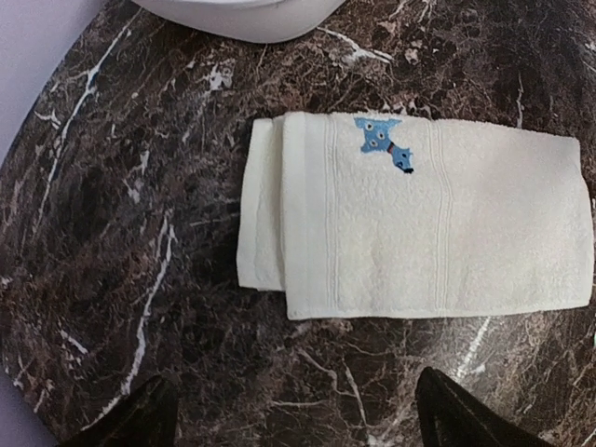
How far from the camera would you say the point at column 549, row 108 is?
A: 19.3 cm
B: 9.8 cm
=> A
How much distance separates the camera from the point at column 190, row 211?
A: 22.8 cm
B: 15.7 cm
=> A
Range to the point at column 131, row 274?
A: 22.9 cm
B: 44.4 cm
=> A
